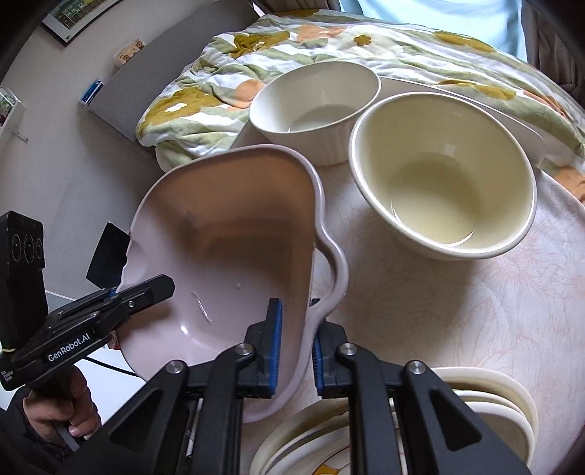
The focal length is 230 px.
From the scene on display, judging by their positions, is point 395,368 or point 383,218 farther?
point 383,218

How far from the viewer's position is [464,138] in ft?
0.337

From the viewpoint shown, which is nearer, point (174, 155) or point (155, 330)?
point (155, 330)

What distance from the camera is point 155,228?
0.532 ft

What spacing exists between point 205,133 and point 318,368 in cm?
58.0

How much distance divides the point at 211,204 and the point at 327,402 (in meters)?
0.157

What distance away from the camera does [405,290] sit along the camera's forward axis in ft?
0.425

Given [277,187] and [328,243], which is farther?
[277,187]

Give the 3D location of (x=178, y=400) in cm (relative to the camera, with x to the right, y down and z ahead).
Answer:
(-3.5, 4.7, 5.1)

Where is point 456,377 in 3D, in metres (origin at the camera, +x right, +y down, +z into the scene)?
(0.078, 0.061, 0.072)

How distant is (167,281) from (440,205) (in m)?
0.208

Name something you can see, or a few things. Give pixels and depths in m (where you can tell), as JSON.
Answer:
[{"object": "ribbed cream ceramic bowl", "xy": [316, 109], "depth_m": 0.201}, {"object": "round table", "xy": [475, 329], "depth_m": 0.101}, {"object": "white rectangular tray", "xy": [525, 136]}, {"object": "smooth cream ceramic bowl", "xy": [444, 175], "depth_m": 0.129}]

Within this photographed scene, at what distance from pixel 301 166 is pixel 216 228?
0.341 ft

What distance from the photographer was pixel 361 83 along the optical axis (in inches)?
5.92

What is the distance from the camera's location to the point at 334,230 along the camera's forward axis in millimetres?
161

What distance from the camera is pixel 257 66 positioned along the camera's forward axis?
60.0cm

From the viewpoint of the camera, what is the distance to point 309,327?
0.265 feet

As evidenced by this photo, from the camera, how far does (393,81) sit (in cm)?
14.8
